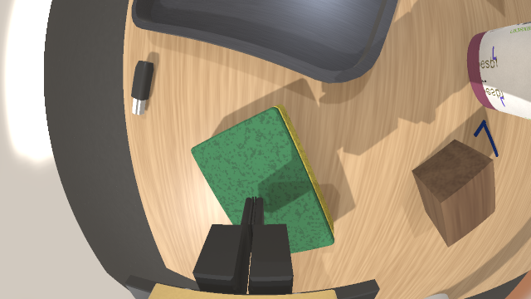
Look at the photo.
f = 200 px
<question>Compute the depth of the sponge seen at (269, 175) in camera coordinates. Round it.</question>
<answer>Roughly 12 cm</answer>
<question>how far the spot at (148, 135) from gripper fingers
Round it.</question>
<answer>Roughly 13 cm</answer>
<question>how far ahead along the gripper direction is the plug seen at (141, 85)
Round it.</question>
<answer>Roughly 4 cm</answer>
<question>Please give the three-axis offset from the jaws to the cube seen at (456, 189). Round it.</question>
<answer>Right 11 cm, up 3 cm, back 4 cm</answer>
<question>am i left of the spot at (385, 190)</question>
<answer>Yes</answer>
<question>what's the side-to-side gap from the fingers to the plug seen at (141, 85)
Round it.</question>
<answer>Left 10 cm</answer>
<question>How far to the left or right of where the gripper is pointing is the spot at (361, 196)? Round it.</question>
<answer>Right 8 cm</answer>
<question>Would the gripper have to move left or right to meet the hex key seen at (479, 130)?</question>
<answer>Right</answer>
